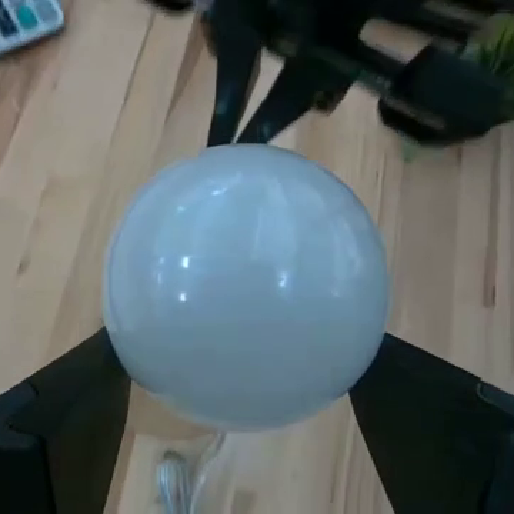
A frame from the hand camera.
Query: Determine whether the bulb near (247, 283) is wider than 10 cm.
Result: no
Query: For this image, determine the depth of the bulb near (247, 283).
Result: 8.0 cm
